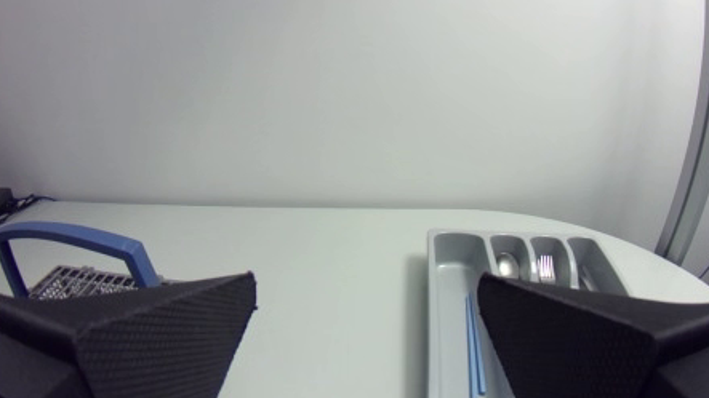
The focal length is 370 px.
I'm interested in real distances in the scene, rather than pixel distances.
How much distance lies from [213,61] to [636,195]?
1.014m

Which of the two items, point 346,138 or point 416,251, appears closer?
point 416,251

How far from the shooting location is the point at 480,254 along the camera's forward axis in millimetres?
510

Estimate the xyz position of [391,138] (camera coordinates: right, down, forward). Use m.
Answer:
(0.070, -0.116, 0.686)

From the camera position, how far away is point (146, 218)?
69.5cm

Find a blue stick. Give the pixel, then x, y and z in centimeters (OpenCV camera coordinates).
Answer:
(477,344), at (14.5, 17.5, 39.2)

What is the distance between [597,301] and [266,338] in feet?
1.362

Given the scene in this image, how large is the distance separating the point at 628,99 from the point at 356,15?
61.3 centimetres

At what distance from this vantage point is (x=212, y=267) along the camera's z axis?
1.792 feet

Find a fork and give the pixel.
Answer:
[546,259]

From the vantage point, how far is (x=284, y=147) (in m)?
0.701

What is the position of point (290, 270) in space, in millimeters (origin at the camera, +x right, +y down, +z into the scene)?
(-98, 110, 546)

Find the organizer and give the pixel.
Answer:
(437, 384)

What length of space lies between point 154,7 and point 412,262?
0.687m

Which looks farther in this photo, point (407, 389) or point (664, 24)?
point (664, 24)

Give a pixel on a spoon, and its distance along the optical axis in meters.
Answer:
[509, 259], 0.511 meters

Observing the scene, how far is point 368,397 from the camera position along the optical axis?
34.0 cm

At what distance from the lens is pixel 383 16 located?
23.07 inches

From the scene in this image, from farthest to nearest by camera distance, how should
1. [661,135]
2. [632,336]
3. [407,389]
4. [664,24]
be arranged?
1. [661,135]
2. [664,24]
3. [407,389]
4. [632,336]

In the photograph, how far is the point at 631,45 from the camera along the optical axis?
0.562 m

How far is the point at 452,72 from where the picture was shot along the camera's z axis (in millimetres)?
625
